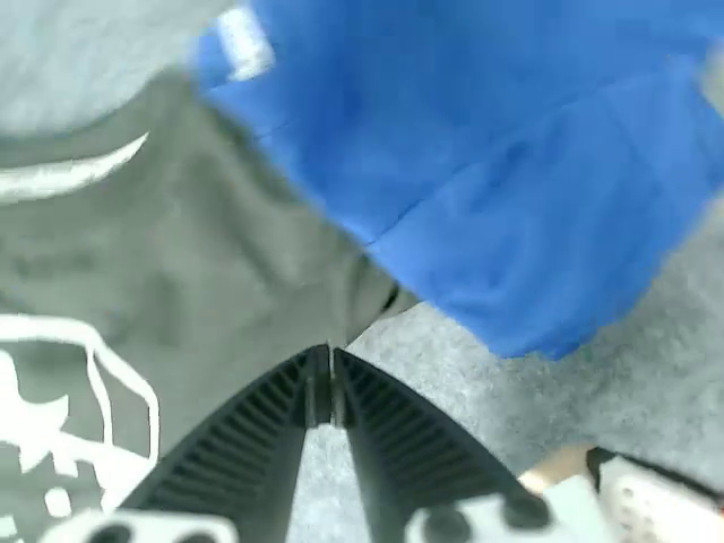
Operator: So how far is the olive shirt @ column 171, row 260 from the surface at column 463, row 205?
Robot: About 12.1 centimeters.
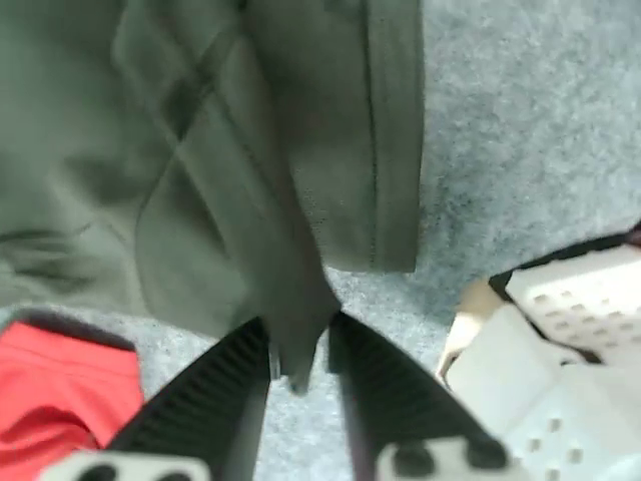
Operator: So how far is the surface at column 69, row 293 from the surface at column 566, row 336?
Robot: About 19.9 centimeters.
